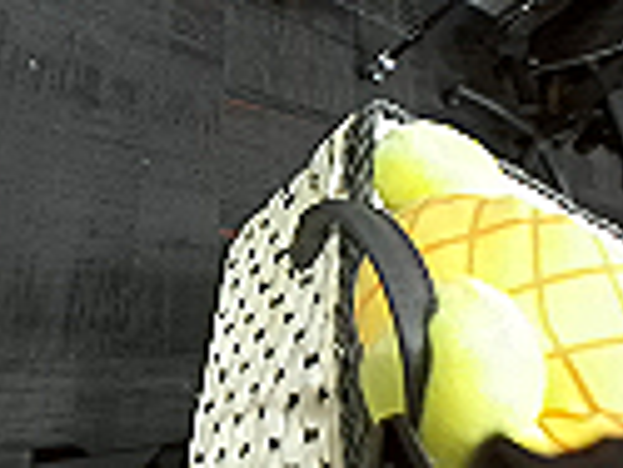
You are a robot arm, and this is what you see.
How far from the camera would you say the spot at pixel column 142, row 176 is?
Approximately 0.907 m.
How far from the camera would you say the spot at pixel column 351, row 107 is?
Approximately 1.276 m.
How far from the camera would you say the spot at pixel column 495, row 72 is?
Approximately 1.729 m.
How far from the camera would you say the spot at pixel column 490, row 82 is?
Approximately 1.714 m.
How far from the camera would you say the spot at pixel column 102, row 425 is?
Approximately 0.748 m.
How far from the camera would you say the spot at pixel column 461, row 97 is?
Approximately 1.460 m.
